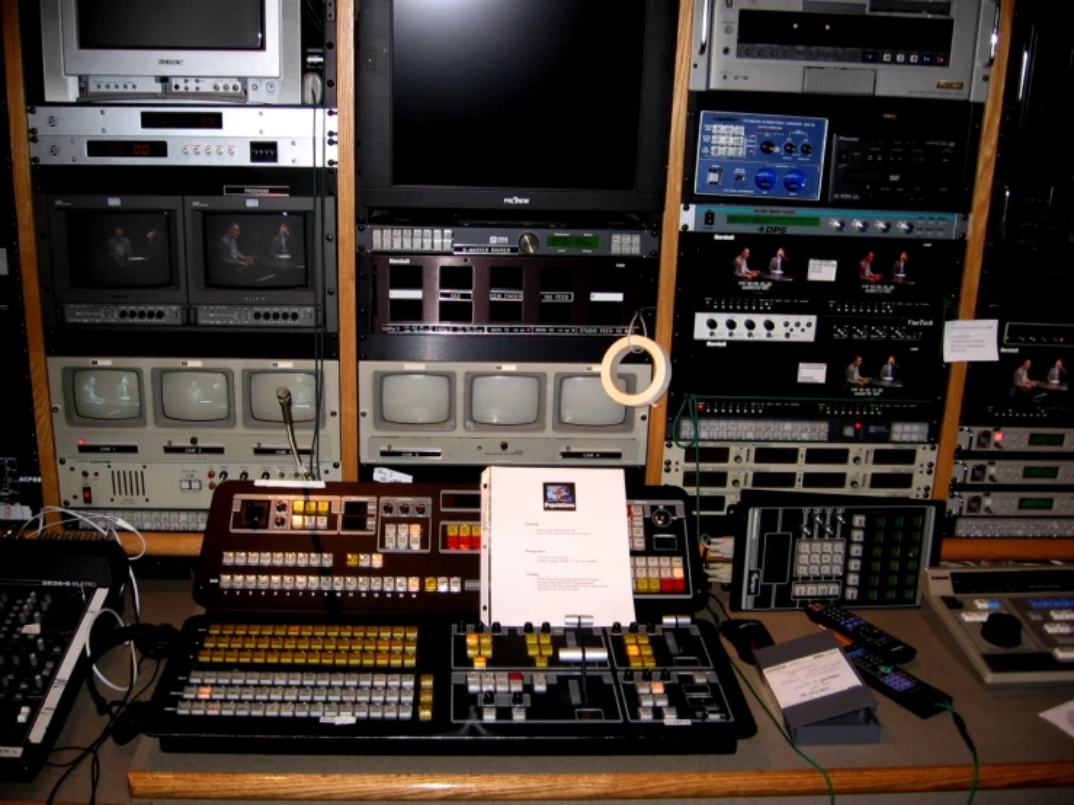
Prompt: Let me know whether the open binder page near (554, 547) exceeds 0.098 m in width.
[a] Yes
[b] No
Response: [a]

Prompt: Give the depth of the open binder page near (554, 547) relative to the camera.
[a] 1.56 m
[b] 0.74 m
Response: [a]

